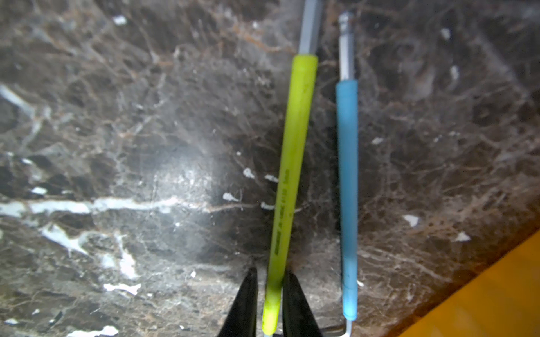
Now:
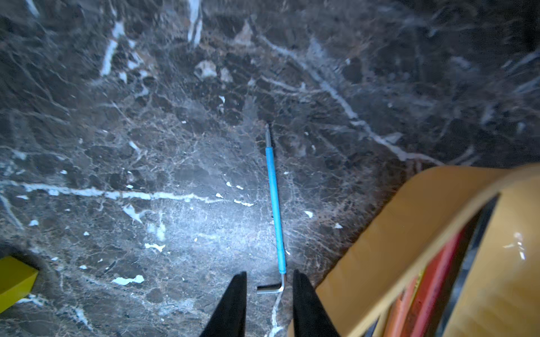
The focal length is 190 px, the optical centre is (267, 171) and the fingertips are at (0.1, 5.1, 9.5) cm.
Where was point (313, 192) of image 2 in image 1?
[429, 178]
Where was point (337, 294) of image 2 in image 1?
out of view
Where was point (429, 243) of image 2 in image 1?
out of view
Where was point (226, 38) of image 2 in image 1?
out of view
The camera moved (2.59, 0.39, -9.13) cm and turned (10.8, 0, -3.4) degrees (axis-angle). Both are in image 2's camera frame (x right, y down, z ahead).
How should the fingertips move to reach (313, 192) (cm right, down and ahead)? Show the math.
In image 1: (429, 178)
Lens distortion: small
With the camera's turn undone = (429, 178) rotated by (-10.8, 0, 3.4) degrees = (432, 225)
Disparity in x = 432 - 313 = 119 px
Pixels from centre = 432 - 267 = 165 px
Depth = (focal length · move right - pixels from centre · move ahead) / disparity = (190 · 2.59 - 165 · (-9.13)) / 119 = (492.1 - (-1506.45)) / 119 = 1998.55 / 119 = 16.8 cm
Right of the camera ≈ 4.1 cm
Down from the camera ≈ 1.7 cm
Offset = (right, down, depth) - fingertips = (4.1, 1.7, 16.8) - (0.1, 5.1, 9.5) = (4.0, -3.4, 7.3) cm
If I closed now, would that point be between the fingertips? no
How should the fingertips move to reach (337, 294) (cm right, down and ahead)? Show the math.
In image 1: out of view, so can't triangulate
Depth ≈ 15.0 cm
Right of the camera ≈ 5.6 cm
Down from the camera ≈ 9.1 cm
Offset = (right, down, depth) - fingertips = (5.6, 9.1, 15.0) - (0.1, 5.1, 9.5) = (5.5, 4.0, 5.5) cm
If I closed now, would that point be between the fingertips? no
